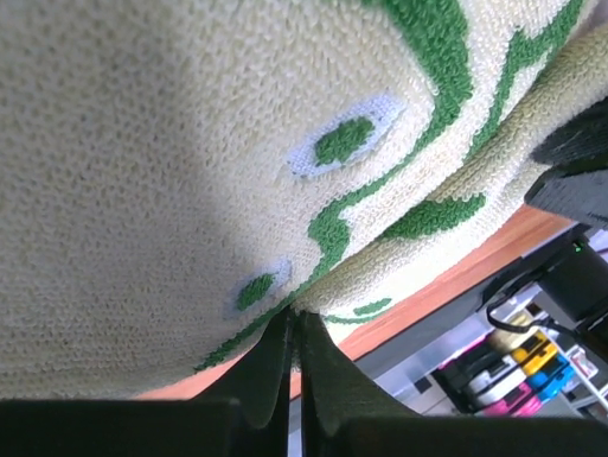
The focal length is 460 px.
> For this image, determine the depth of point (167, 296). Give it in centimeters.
8.1 centimeters.
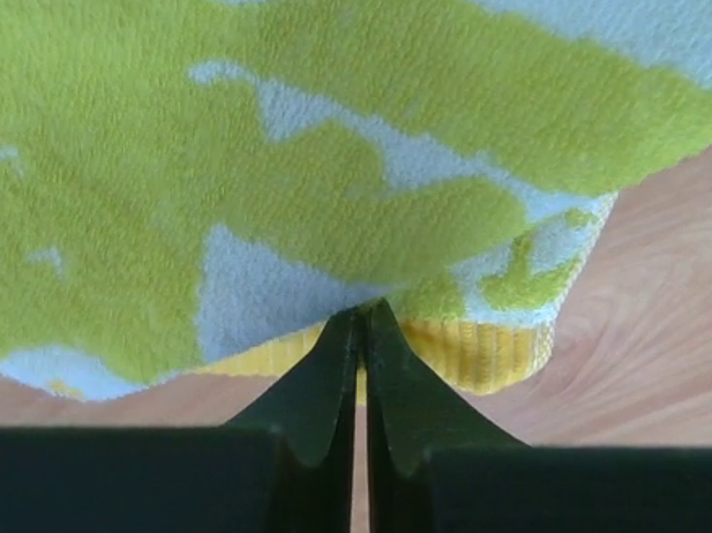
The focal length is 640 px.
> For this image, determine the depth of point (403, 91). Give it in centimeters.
10.4 centimeters.
